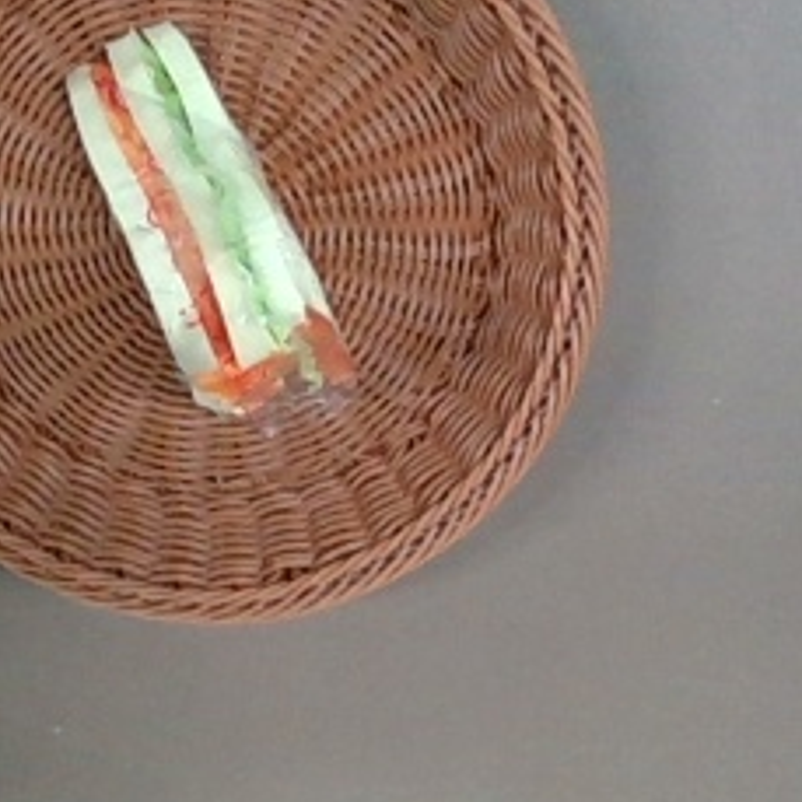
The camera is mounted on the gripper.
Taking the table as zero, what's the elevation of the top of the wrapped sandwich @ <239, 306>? 12.7 cm.
